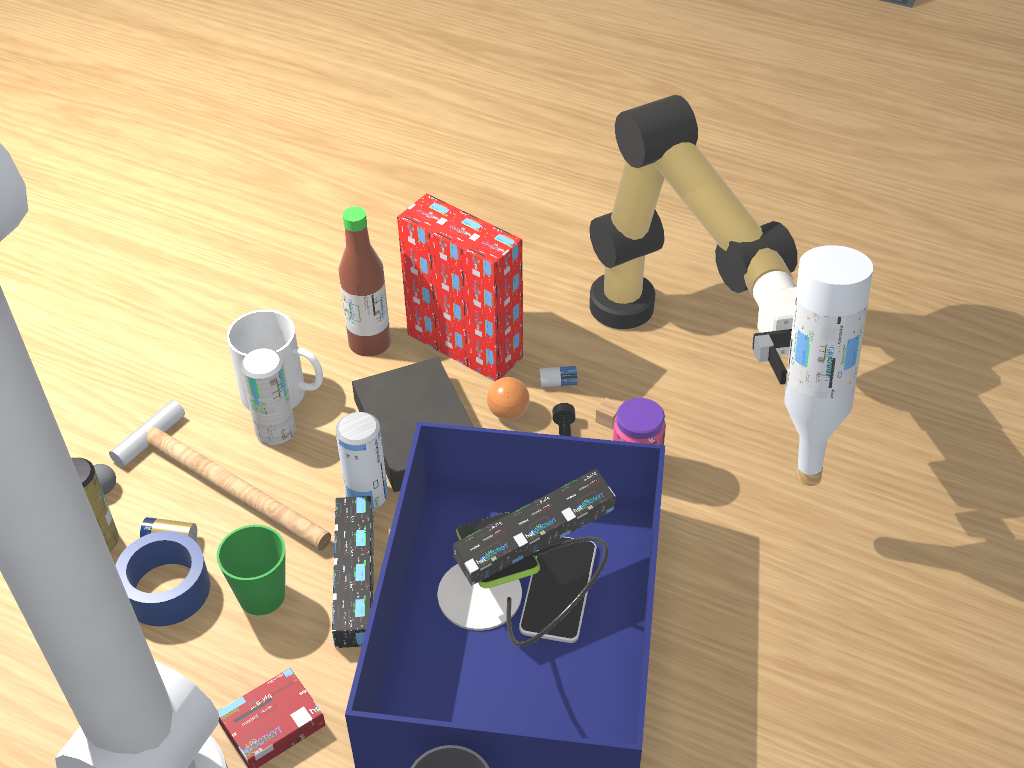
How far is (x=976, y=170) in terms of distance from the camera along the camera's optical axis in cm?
214.8

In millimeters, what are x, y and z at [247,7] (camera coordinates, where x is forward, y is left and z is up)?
(2506, 494, 703)

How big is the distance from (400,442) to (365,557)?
0.180m

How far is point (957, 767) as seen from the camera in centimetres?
143.9

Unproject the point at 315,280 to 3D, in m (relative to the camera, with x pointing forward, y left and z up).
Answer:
(1.983, 0.290, 0.153)

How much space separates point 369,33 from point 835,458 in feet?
4.007

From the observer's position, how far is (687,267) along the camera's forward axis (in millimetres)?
1995

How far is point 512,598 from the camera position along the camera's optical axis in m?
1.585

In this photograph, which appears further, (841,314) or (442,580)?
(442,580)

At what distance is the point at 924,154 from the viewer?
217.8 cm

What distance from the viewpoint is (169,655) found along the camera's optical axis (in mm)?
1544

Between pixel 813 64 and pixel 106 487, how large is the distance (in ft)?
4.650

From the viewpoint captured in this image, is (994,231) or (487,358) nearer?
(487,358)

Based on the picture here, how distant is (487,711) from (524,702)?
0.043 metres

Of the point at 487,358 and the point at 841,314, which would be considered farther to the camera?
the point at 487,358

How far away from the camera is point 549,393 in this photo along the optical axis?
1.822 metres

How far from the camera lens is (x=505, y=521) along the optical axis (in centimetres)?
152.6
